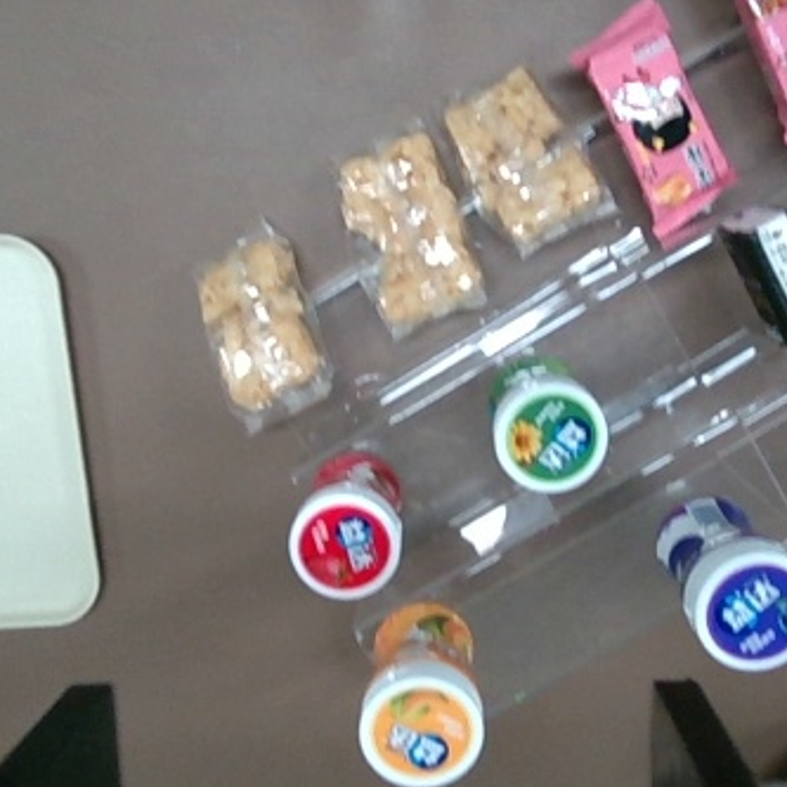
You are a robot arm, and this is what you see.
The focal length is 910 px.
If I pad the canvas so the green gum @ (549,428) ends up centred, which side needs the extra padding, right or left?
(a) right (b) left
a
In standard image coordinates, is the x value of the green gum @ (549,428) less than half the image width?
(a) yes (b) no
b
